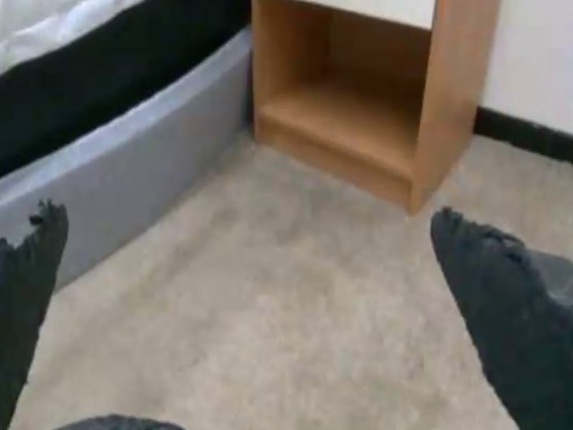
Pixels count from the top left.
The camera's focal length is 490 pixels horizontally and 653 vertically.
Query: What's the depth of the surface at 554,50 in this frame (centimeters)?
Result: It's about 106.3 cm away.
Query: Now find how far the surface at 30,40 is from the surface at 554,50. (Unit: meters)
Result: Best guess: 0.983 m.
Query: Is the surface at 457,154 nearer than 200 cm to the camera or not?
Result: Yes
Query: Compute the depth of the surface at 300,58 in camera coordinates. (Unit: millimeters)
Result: About 1205 mm.
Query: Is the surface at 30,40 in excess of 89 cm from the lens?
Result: No
